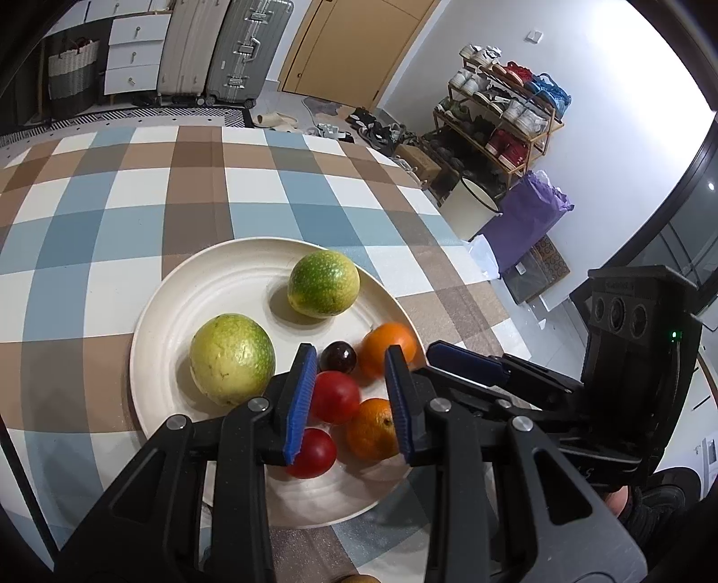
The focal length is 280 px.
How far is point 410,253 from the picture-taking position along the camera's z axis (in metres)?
0.321

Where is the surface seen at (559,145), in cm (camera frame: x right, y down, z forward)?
(116.4, -75.7, 107.1)

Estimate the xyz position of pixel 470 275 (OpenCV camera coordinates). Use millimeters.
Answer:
(164, -9, 355)

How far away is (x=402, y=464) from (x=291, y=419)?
11.3 centimetres

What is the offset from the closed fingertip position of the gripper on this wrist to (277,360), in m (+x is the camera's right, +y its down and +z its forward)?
(-0.049, 0.018, 0.044)

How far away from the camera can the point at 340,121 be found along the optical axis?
1.779m

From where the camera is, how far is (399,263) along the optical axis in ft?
0.983

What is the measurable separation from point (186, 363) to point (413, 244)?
0.281 m

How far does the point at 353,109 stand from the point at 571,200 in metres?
1.939

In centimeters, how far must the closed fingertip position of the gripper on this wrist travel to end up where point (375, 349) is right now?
5.1

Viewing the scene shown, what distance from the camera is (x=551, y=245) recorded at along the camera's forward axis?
1186 millimetres

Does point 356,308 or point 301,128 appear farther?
point 301,128

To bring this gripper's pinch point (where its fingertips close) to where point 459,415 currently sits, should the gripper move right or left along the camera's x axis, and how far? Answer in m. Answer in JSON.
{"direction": "right", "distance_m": 0.034}

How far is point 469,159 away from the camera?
1.433 metres

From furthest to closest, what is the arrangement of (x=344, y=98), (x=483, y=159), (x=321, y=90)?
(x=344, y=98), (x=321, y=90), (x=483, y=159)

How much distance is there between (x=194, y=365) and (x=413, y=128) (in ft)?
7.782

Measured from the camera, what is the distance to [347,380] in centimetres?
15.2

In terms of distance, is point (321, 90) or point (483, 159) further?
point (321, 90)

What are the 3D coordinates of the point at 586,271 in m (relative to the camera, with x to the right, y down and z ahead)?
(1.241, -0.051, 1.065)

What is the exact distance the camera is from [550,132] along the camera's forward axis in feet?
3.260

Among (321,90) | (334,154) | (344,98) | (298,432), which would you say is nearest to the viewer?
(298,432)

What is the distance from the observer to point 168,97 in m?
1.064

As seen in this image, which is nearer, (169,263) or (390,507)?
(390,507)

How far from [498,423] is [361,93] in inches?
105.53

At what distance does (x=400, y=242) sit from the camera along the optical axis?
32.5 cm

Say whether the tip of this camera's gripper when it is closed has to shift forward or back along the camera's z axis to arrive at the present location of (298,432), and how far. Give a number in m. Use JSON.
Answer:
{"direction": "back", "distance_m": 0.053}

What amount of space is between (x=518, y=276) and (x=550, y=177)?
61.2 cm
